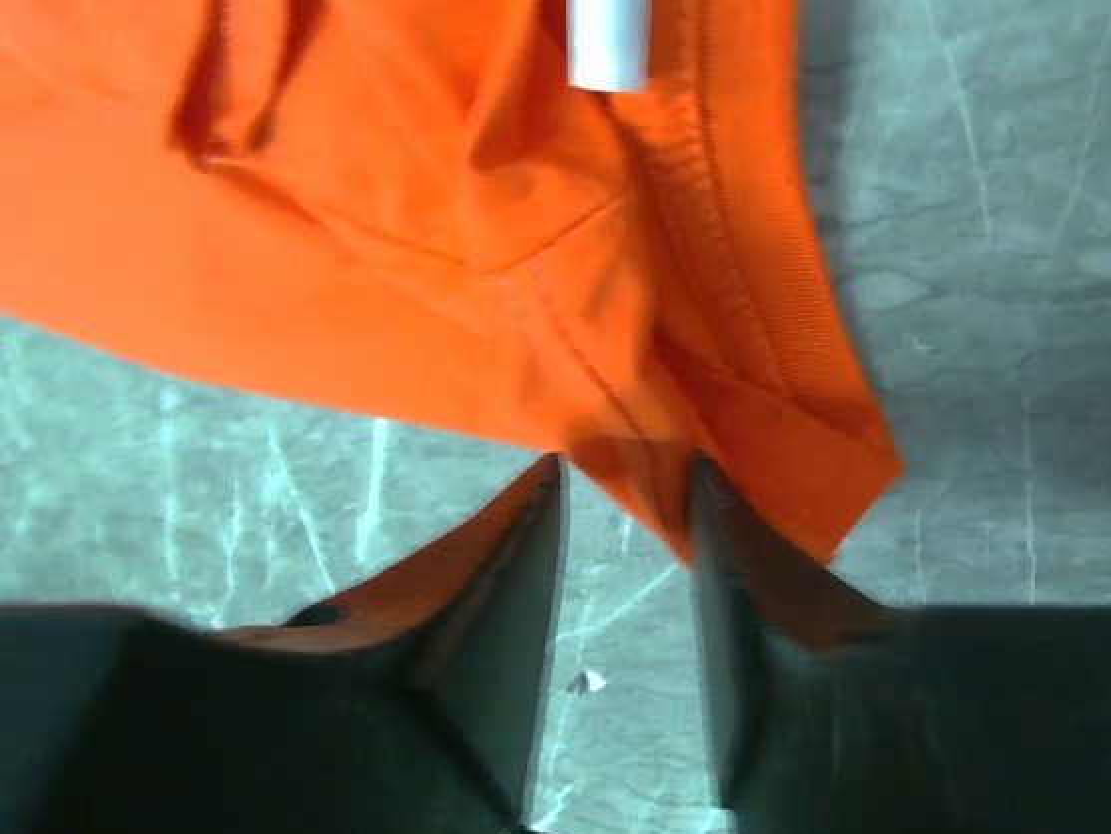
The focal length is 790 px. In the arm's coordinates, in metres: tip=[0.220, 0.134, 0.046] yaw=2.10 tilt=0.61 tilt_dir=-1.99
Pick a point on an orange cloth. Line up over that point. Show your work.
Orange cloth: at (308, 170)
Spot straight below the gripper: (626, 474)
Offset right in the image ≈ -0.080 m
Offset up in the image ≈ 0.051 m
Image right, in the arm's axes = (cos(yaw), sin(yaw)) = (cos(2.10), sin(2.10)) = (-0.505, 0.863)
Image up, in the arm's axes = (-sin(yaw), cos(yaw)) = (-0.863, -0.505)
Move = offset right × image right + offset up × image up = -0.080 × (-0.505, 0.863) + 0.051 × (-0.863, -0.505) = (-0.004, -0.095) m
Goal = tip + move = (0.220, 0.134) + (-0.004, -0.095) = (0.216, 0.039) m
Length of the move = √((-0.004)² + (-0.095)²) = 0.095 m
Lined up before the move (within 0.02 m)? 0.095 ≥ 0.02, so no
